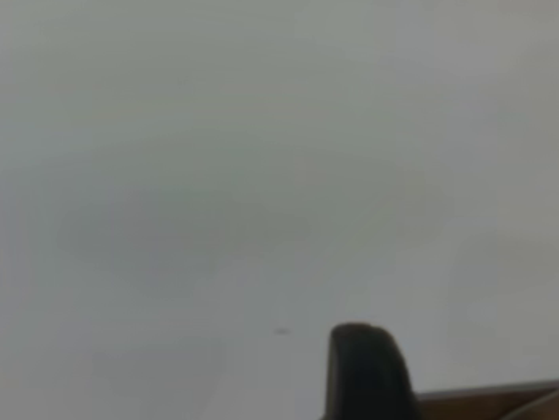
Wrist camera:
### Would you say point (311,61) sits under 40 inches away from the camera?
yep

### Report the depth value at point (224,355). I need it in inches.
18.6

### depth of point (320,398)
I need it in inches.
18.4

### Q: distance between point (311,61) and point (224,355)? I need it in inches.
6.8

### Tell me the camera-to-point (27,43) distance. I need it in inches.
20.7

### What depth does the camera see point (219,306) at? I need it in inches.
18.9

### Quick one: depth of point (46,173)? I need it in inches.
19.6

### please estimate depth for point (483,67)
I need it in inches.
21.5

